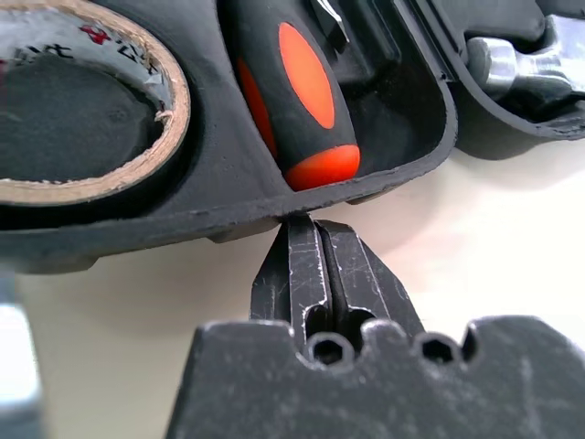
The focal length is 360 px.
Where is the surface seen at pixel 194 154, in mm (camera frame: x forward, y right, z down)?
(90, -24, -16)

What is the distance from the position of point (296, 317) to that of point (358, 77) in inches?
4.10

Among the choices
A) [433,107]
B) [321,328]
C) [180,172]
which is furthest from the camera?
[433,107]

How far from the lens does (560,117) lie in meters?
0.14

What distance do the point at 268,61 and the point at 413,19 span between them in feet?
0.24

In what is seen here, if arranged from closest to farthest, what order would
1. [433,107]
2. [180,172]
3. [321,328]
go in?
[321,328] < [180,172] < [433,107]

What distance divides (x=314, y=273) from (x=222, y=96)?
0.06 m

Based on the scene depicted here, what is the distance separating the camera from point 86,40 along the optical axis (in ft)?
0.30

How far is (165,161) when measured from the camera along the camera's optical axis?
0.08m

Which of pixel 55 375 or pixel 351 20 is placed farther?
pixel 351 20

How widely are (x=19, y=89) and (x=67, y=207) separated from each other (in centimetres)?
4.2

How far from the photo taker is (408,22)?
136mm

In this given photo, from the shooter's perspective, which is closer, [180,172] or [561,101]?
[180,172]

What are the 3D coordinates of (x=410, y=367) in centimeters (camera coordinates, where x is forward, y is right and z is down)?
(4.7, 1.6, 1.9)

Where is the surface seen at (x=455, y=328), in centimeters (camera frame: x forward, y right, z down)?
(12.6, 5.8, 3.8)

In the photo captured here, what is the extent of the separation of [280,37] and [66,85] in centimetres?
6.1

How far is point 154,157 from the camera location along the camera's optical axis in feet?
0.26

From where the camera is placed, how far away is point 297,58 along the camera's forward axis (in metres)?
0.11

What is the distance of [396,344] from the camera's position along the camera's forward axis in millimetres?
51

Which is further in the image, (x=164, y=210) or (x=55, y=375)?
(x=55, y=375)

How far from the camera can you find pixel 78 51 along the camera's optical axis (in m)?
0.09

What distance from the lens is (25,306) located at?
0.344ft

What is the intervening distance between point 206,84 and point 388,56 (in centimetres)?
7.3
